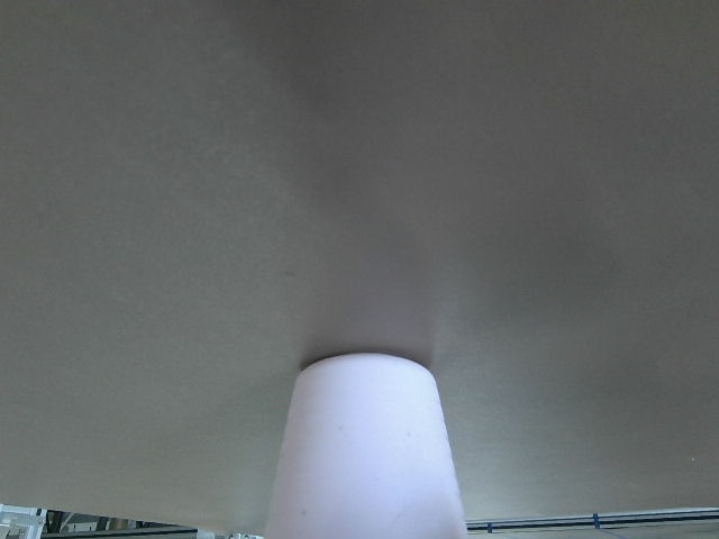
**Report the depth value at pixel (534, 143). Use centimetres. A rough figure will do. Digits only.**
10

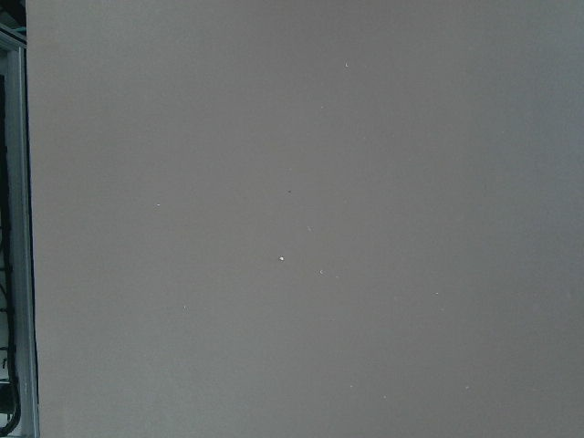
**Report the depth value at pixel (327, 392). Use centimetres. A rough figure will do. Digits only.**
38

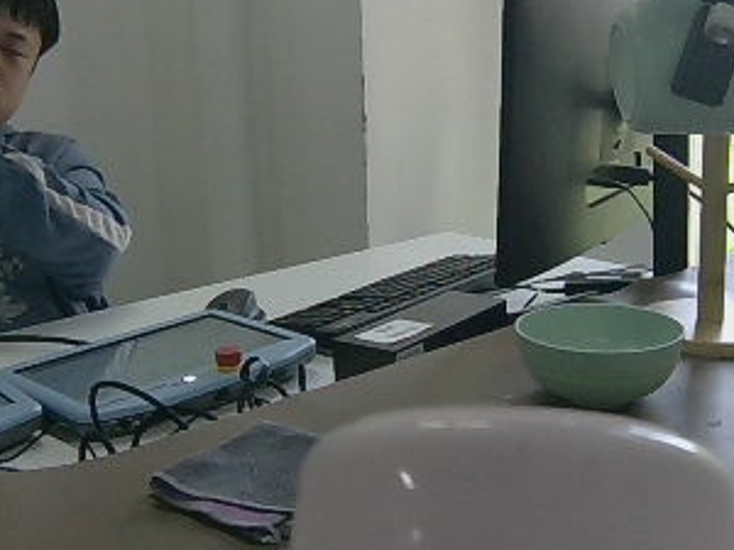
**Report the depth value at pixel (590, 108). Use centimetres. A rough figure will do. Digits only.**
124

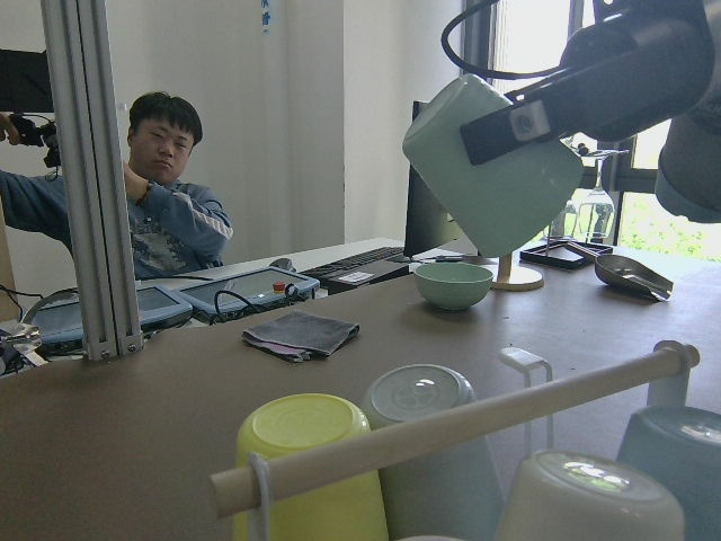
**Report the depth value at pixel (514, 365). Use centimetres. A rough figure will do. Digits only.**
31

